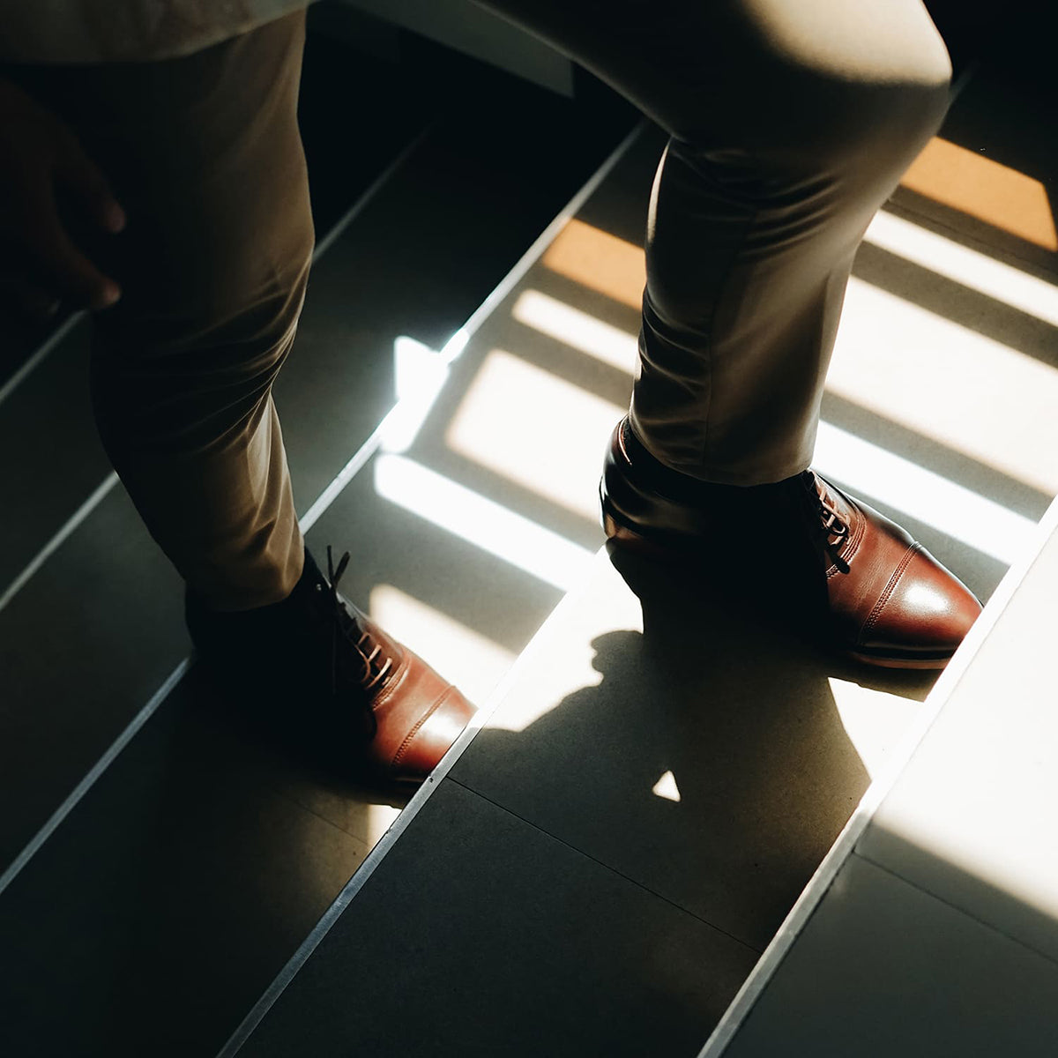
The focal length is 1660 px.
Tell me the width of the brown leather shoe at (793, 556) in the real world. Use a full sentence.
From the image, the width of the brown leather shoe at (793, 556) is estimated at 100 mm.
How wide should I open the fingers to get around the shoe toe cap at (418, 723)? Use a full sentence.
The shoe toe cap at (418, 723) is approximately 81 mm in width.
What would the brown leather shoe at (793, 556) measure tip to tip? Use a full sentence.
The estimate for the length of the brown leather shoe at (793, 556) is 276 mm.
